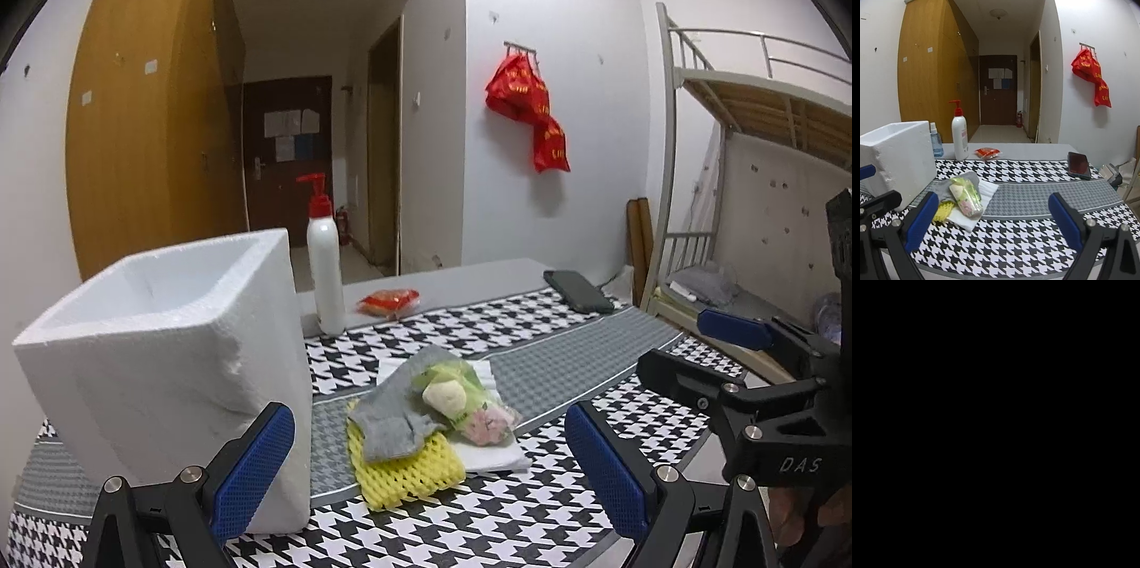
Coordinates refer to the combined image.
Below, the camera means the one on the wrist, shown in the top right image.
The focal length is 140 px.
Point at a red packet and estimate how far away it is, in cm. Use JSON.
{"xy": [988, 153], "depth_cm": 46.0}
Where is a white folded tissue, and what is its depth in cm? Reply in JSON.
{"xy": [986, 192], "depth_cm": 30.5}
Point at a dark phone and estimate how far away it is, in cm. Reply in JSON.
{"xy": [1078, 165], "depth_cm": 39.0}
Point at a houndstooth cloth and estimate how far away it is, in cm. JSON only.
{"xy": [1015, 238], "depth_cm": 20.3}
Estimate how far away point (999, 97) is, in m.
3.636
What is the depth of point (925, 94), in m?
1.317
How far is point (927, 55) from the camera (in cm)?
111.5
